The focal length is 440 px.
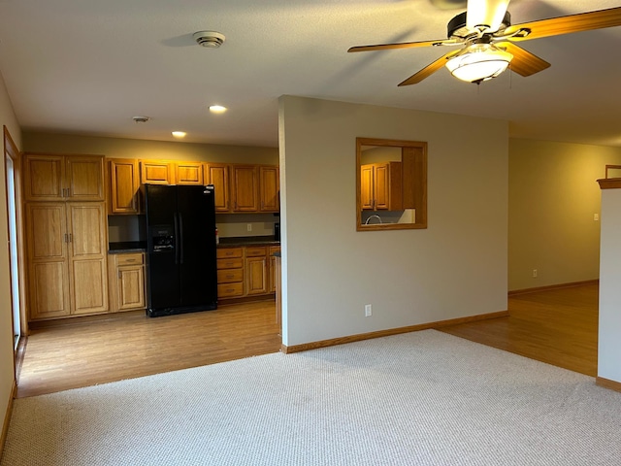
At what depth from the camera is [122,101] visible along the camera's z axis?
398 centimetres

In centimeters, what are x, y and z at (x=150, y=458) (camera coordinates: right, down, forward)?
(-85, 120, 233)

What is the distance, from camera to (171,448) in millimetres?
2438

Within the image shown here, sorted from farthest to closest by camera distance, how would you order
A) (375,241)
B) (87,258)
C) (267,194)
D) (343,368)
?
(267,194), (87,258), (375,241), (343,368)

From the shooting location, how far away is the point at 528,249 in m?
6.86

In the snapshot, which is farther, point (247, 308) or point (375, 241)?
point (247, 308)

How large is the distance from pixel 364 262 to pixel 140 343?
2451 mm

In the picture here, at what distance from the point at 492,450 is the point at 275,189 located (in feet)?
17.0

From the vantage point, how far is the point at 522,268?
680cm

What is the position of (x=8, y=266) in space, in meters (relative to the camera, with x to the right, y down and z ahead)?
(-2.22, 0.25, 3.23)

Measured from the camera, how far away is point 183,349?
4.25m

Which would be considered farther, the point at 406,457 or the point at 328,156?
the point at 328,156

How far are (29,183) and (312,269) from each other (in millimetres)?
3541

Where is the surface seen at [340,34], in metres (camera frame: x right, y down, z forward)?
(0.17, -1.15, 2.55)

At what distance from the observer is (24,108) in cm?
418

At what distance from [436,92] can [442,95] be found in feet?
0.46

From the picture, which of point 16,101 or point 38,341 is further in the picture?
point 38,341

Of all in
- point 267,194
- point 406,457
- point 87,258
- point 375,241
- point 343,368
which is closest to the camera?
point 406,457

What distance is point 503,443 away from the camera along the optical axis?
2426 millimetres

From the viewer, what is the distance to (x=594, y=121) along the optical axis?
17.7 feet

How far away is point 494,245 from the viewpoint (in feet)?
17.2

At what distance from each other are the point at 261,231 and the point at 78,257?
2.78 m

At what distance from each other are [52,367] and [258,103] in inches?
118
